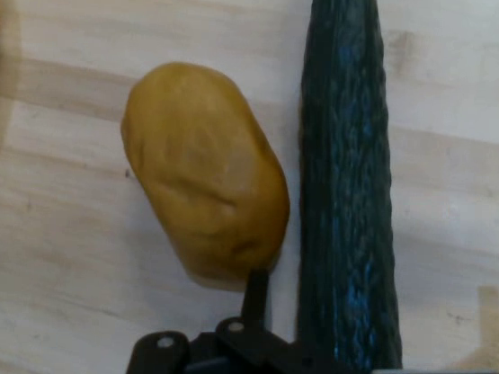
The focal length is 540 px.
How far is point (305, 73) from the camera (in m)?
0.225
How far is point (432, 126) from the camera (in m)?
0.240
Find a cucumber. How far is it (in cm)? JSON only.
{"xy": [348, 300], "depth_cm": 18.9}
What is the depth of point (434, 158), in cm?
23.6
